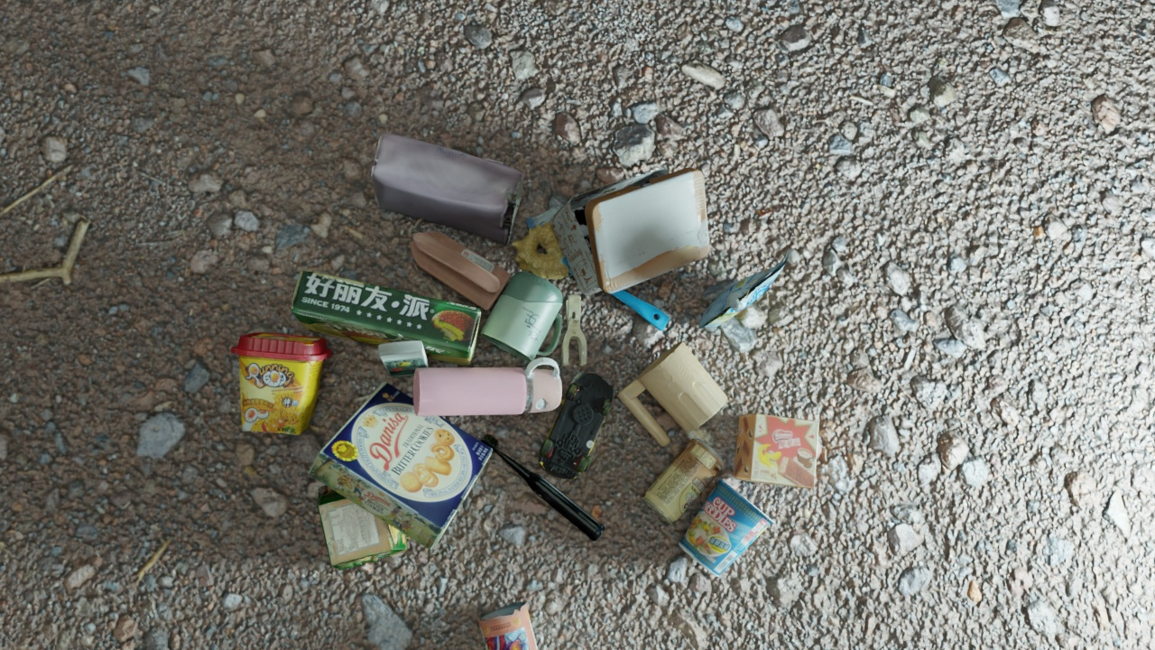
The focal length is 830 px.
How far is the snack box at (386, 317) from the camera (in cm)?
112.2
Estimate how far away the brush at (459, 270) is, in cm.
116.5
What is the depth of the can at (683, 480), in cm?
116.4
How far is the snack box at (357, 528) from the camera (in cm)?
108.7
